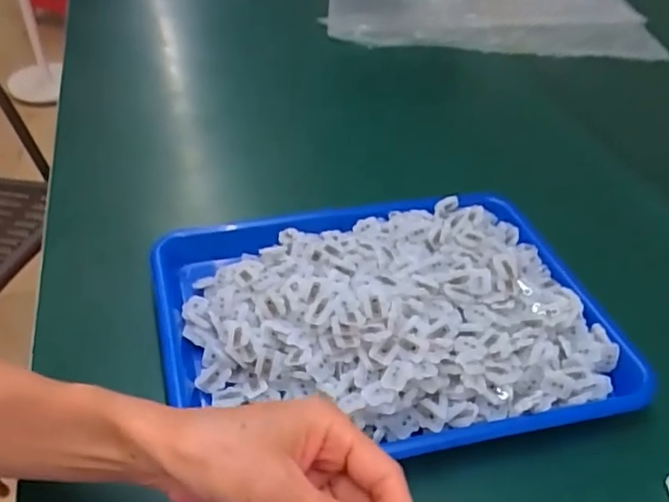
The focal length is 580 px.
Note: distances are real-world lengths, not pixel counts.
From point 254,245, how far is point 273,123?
109.6 centimetres

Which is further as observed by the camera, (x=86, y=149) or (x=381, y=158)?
(x=86, y=149)

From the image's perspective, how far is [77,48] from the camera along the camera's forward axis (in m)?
1.347

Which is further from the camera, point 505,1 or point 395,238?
point 505,1

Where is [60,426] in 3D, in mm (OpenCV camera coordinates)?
(-140, 89, 276)

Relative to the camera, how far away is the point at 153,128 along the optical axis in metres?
1.603

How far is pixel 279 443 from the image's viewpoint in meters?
0.254

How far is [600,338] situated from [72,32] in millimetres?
1290

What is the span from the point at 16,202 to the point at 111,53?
44.2 centimetres

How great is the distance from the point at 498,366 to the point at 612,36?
2.332ft

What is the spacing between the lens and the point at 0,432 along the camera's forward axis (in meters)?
0.285

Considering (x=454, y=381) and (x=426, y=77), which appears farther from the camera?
(x=426, y=77)

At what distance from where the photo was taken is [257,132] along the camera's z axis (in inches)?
62.57

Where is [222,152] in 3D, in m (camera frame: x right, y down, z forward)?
(-0.321, -0.269, 1.662)

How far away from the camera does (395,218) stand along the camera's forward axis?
50.3cm

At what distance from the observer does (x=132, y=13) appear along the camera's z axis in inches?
46.96

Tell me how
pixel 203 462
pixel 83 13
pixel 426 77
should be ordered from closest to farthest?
pixel 203 462
pixel 426 77
pixel 83 13

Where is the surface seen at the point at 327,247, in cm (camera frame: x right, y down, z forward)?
(-0.7, 0.0, 45.8)

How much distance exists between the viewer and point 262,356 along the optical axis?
1.274ft

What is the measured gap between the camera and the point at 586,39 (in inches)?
35.76

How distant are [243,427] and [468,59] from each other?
29.51 inches

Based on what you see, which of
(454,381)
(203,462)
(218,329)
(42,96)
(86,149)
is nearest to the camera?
(203,462)

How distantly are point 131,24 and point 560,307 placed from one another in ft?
3.724
